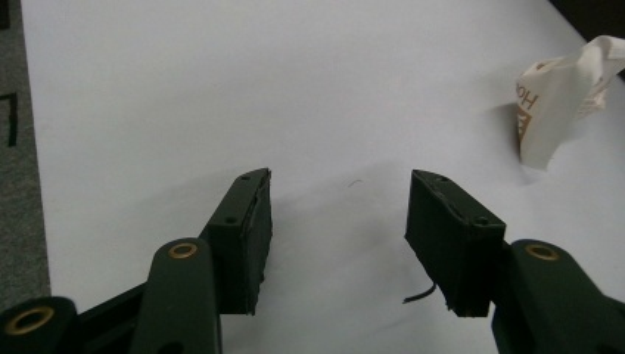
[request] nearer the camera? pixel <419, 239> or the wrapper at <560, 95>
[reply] Pixel <419, 239>, by the look of it.
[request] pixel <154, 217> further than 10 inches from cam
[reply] No.
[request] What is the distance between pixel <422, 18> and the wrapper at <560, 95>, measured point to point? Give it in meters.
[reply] Somewhere around 0.076 meters.
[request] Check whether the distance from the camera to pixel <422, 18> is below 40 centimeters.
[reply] Yes.
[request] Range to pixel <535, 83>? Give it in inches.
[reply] Estimated at 4.7 inches.
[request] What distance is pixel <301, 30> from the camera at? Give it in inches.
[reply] Maybe 5.9 inches.
